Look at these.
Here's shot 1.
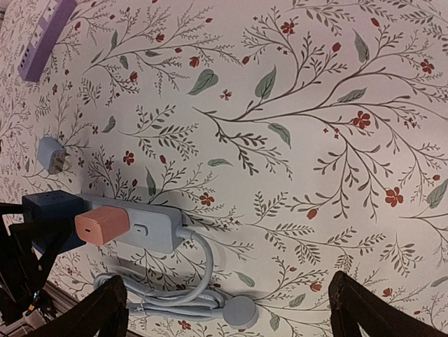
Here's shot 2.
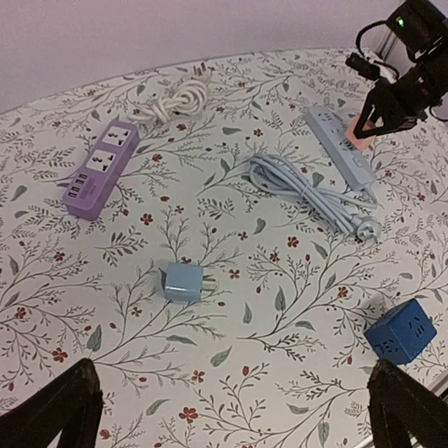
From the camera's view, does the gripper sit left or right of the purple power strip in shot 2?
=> right
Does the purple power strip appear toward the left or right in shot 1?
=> left
